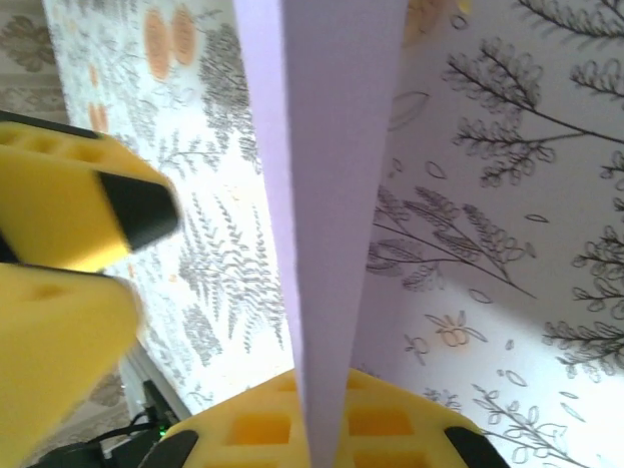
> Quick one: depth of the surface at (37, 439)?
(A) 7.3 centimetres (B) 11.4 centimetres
A
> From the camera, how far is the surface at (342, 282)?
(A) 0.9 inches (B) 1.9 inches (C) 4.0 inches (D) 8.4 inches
B
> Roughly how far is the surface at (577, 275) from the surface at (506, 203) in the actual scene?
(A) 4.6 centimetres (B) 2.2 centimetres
B
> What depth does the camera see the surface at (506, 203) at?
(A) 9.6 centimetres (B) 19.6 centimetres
A
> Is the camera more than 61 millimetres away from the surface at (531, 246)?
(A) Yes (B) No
A
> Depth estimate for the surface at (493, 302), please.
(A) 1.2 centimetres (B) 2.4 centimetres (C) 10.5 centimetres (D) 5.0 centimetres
C
